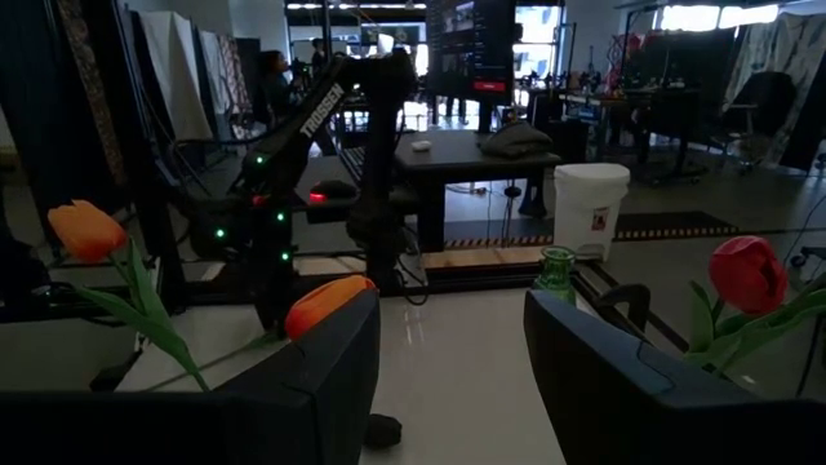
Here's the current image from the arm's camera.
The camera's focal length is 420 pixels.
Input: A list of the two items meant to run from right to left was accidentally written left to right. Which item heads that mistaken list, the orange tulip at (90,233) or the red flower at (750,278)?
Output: The orange tulip
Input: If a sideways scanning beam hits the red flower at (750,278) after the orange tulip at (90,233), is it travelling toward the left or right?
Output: Right
